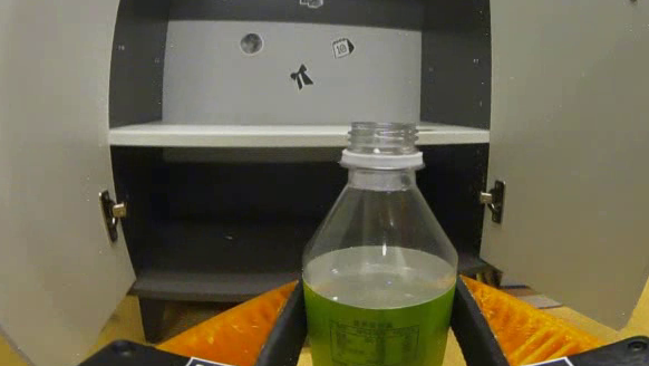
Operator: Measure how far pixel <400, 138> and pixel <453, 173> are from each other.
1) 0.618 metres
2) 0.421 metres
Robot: 2
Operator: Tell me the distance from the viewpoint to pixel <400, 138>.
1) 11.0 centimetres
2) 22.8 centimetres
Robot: 1
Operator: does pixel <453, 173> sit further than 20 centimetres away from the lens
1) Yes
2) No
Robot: 1
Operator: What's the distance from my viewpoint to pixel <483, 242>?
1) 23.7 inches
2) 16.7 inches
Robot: 2
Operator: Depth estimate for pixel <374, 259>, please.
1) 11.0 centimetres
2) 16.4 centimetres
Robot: 1
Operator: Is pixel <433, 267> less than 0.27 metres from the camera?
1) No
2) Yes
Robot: 2
